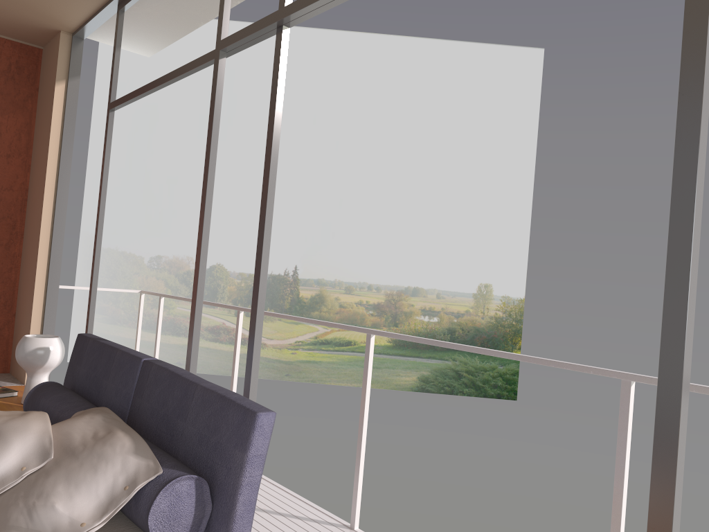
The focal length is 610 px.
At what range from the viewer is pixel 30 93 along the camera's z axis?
5.40m

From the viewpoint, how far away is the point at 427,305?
2189cm

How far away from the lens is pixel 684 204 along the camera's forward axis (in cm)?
126

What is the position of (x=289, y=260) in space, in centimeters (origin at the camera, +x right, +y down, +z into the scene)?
(-233, -21, 2191)

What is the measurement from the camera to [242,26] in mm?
22134

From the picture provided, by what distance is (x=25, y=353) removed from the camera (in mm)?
3006

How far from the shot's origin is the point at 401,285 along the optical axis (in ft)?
71.9

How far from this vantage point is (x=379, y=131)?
72.4 feet

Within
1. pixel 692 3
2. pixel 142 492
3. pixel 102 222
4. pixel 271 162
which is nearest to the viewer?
pixel 692 3

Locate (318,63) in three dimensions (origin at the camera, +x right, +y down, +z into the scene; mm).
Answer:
(-1309, -7291, 22104)

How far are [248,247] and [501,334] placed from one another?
952 cm

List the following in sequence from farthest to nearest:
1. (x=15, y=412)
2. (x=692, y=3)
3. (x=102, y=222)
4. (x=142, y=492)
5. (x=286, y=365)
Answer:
(x=286, y=365) → (x=102, y=222) → (x=15, y=412) → (x=142, y=492) → (x=692, y=3)

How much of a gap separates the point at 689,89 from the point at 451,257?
20.9m

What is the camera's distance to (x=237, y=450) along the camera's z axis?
1685mm

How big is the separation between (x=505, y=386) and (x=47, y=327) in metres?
19.0

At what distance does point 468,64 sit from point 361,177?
564cm

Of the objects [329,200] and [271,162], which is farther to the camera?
[329,200]

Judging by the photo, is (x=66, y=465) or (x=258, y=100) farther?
(x=258, y=100)

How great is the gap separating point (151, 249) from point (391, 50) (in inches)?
440

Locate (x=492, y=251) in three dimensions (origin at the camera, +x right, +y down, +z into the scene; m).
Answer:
(4.94, -0.53, 21.96)

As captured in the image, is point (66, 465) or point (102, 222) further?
point (102, 222)

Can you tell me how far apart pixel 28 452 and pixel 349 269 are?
2010cm

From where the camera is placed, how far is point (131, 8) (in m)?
4.47
